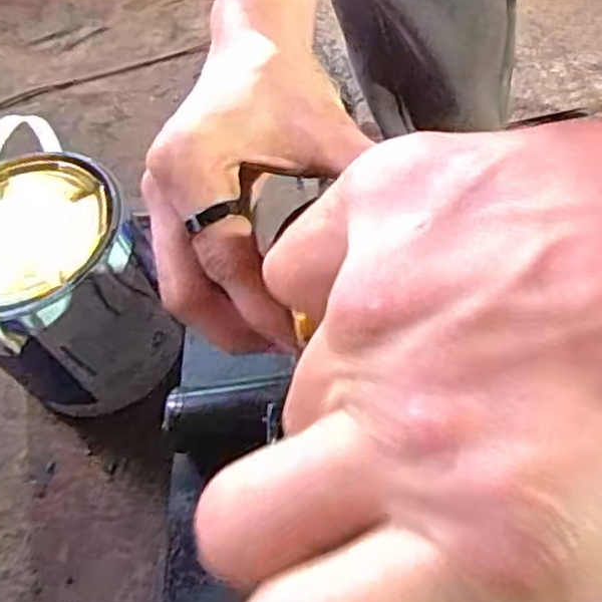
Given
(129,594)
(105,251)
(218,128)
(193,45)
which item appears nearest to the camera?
(218,128)

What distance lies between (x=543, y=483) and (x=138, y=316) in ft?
1.89

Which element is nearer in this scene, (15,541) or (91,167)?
(91,167)

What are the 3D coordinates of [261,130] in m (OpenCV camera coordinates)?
(-0.014, -0.064, 0.249)

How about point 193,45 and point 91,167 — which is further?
point 193,45

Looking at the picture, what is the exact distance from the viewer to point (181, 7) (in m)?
1.02

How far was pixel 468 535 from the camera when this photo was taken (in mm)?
88

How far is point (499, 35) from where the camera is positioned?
21.26 inches

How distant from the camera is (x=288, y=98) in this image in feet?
0.83

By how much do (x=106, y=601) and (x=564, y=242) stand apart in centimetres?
63.5

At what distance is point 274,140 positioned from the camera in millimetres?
249

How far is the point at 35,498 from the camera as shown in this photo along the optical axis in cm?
69.7

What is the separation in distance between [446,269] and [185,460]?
39.3 centimetres

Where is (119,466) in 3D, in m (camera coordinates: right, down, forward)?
(-0.161, 0.143, 0.701)

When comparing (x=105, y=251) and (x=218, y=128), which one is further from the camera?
(x=105, y=251)

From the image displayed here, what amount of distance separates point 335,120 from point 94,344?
0.42 metres

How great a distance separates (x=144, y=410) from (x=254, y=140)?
1.707ft

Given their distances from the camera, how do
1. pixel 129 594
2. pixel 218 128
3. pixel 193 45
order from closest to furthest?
pixel 218 128 < pixel 129 594 < pixel 193 45

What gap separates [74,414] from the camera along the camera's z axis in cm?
71.0

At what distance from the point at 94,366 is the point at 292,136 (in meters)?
0.44

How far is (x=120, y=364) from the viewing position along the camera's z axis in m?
0.66

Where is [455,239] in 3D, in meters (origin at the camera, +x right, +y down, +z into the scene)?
(0.023, -0.010, 0.100)

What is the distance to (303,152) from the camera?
25.1cm
